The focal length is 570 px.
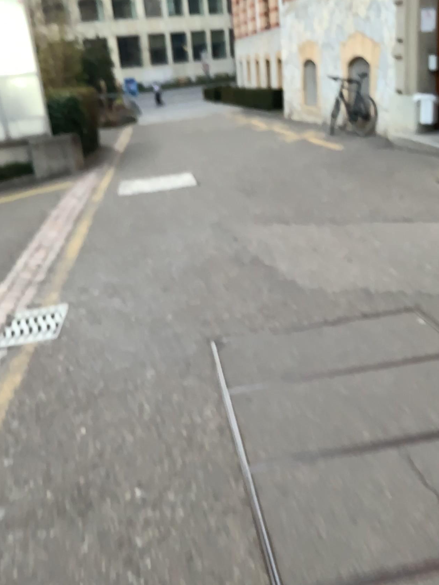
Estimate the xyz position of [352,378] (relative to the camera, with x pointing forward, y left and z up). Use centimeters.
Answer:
(258, -60, -39)

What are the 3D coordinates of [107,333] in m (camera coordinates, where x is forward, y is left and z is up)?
(3.36, 0.66, -0.24)

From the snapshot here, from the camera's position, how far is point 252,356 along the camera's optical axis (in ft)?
9.46

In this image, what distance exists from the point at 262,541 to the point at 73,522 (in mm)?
648

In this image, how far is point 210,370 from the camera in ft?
9.20

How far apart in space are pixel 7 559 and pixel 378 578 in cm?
114

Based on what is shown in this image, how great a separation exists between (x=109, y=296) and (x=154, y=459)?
6.21ft

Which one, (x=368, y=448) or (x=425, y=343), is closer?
(x=368, y=448)

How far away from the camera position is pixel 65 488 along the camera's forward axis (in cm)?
210

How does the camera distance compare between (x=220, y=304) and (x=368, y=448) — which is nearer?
(x=368, y=448)

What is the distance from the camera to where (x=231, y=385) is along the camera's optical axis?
2.64 m

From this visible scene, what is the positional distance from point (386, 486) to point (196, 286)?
7.26 ft

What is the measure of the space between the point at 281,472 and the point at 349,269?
6.86ft

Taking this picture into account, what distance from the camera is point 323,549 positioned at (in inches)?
67.3

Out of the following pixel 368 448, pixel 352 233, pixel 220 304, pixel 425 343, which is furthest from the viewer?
pixel 352 233

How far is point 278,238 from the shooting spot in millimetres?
4679

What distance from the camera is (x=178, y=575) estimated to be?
1.68m

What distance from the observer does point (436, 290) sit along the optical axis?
11.1ft

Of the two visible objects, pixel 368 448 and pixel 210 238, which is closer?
pixel 368 448

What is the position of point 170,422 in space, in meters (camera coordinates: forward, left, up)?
(2.42, 0.21, -0.55)

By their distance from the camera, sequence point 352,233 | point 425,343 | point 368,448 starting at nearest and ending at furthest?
point 368,448
point 425,343
point 352,233

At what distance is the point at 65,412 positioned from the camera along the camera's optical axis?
2.60 meters

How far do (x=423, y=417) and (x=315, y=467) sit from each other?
0.52 meters
